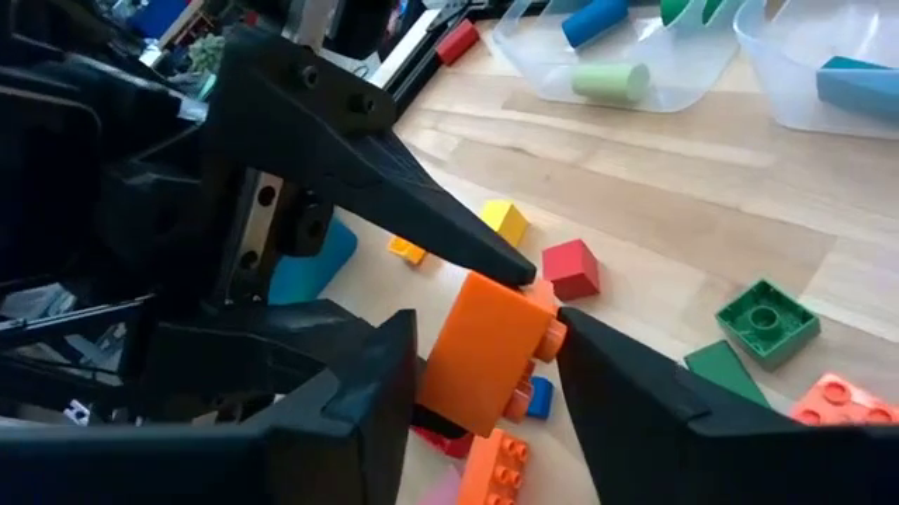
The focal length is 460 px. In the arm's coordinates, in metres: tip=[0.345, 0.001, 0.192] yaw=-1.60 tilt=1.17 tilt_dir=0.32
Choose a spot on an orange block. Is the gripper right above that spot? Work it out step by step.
Orange block: pixel (503, 330)
Where the gripper would land: (495, 331)
Error right in the image ≈ 0.009 m
Error up in the image ≈ -0.008 m
Image right, in the arm's axes = (cos(yaw), sin(yaw)) = (cos(-1.60), sin(-1.60)) = (-0.029, -1.000)
Image up, in the arm's axes = (-sin(yaw), cos(yaw)) = (1.000, -0.029)
Move = error right × image right + error up × image up = 0.009 × (-0.029, -1.000) + (-0.008) × (1.000, -0.029) = (-0.008, -0.009) m
Target = tip + move = (0.345, 0.001) + (-0.008, -0.009) = (0.337, -0.008) m
Length of the move = √((-0.008)² + (-0.009)²) = 0.012 m
Lined up (within 0.02 m)? 0.012 < 0.02, so yes
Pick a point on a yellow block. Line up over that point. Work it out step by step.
Yellow block: pixel (500, 215)
Where the gripper would land: (495, 331)
Error right in the image ≈ -0.088 m
Error up in the image ≈ 0.214 m
Image right, in the arm's axes = (cos(yaw), sin(yaw)) = (cos(-1.60), sin(-1.60)) = (-0.029, -1.000)
Image up, in the arm's axes = (-sin(yaw), cos(yaw)) = (1.000, -0.029)
Move = error right × image right + error up × image up = -0.088 × (-0.029, -1.000) + 0.214 × (1.000, -0.029) = (0.217, 0.082) m
Target = tip + move = (0.345, 0.001) + (0.217, 0.082) = (0.562, 0.083) m
Length of the move = √(0.217² + 0.082²) = 0.232 m
Already lined up (within 0.02 m)? 0.232 ≥ 0.02, so no
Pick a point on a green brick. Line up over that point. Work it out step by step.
Green brick: pixel (766, 321)
Where the gripper would land: (495, 331)
Error right in the image ≈ 0.051 m
Error up in the image ≈ 0.070 m
Image right, in the arm's axes = (cos(yaw), sin(yaw)) = (cos(-1.60), sin(-1.60)) = (-0.029, -1.000)
Image up, in the arm's axes = (-sin(yaw), cos(yaw)) = (1.000, -0.029)
Move = error right × image right + error up × image up = 0.051 × (-0.029, -1.000) + 0.070 × (1.000, -0.029) = (0.069, -0.053) m
Target = tip + move = (0.345, 0.001) + (0.069, -0.053) = (0.414, -0.052) m
Length of the move = √(0.069² + (-0.053)²) = 0.087 m
Already lined up (within 0.02 m)? 0.087 ≥ 0.02, so no
